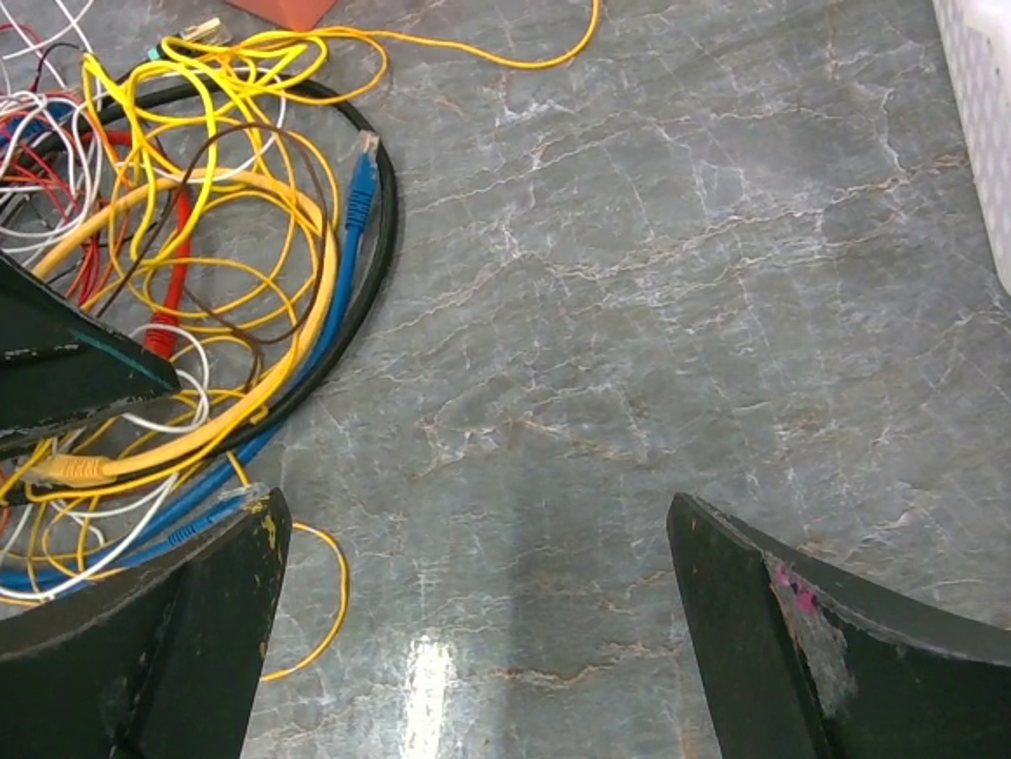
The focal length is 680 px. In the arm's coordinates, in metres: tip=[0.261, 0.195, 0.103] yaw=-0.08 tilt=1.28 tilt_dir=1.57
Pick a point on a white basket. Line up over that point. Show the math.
White basket: pixel (996, 39)
Going straight down, the gripper lands at: (551, 581)
Offset right in the image ~ 0.119 m
Offset up in the image ~ 0.091 m
Image right, in the arm's axes = (cos(yaw), sin(yaw)) = (cos(-0.08), sin(-0.08)) = (0.997, -0.080)
Image up, in the arm's axes = (-sin(yaw), cos(yaw)) = (0.080, 0.997)
Move = offset right * image right + offset up * image up = 0.119 * (0.997, -0.080) + 0.091 * (0.080, 0.997) = (0.126, 0.081) m
Goal = tip + move = (0.261, 0.195) + (0.126, 0.081) = (0.387, 0.276) m
Distance to move = sqrt(0.126**2 + 0.081**2) = 0.150 m
Lined up already (within 0.02 m)? 0.150 >= 0.02, so no
